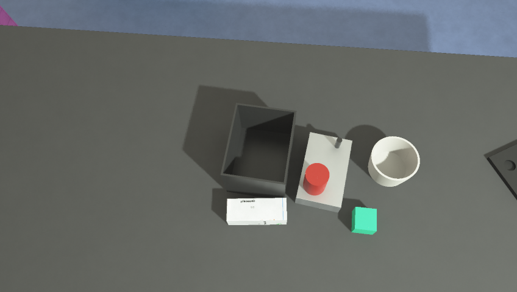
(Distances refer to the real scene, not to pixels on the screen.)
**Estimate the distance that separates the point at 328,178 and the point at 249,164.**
Roughly 0.165 m

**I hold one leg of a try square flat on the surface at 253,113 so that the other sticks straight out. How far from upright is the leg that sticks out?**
Roughly 90°

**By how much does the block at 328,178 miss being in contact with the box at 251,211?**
Roughly 0.016 m

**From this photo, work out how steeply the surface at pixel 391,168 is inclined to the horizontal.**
Roughly 0°

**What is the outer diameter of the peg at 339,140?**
Roughly 0.009 m

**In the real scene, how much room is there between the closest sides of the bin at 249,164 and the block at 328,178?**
Roughly 0.019 m

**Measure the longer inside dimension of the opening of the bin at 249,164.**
Roughly 0.124 m

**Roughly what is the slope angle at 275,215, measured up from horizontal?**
Roughly 0°

